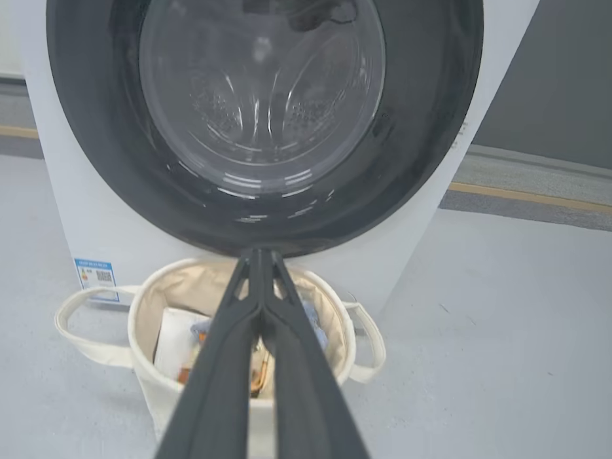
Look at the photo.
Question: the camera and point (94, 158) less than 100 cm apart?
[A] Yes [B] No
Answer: [A]

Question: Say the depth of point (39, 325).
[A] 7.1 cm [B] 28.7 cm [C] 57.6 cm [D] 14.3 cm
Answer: [C]

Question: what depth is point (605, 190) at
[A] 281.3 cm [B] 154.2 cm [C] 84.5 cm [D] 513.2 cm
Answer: [B]

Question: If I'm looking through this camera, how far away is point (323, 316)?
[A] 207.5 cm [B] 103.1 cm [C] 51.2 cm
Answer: [C]

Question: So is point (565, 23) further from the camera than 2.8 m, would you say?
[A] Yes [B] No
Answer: [B]

